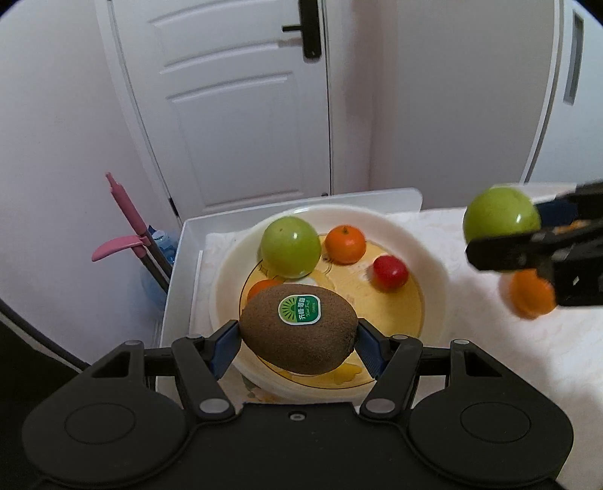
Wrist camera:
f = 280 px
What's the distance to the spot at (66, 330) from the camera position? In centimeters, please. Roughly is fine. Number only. 51
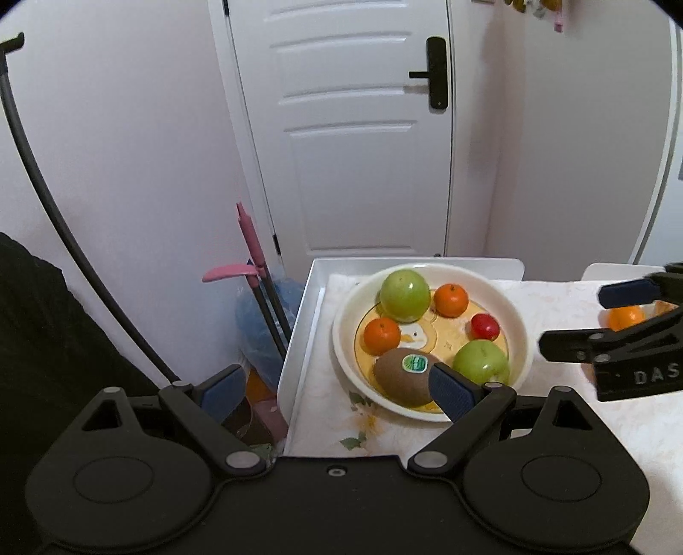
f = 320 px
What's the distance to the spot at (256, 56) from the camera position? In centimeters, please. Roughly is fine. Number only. 88
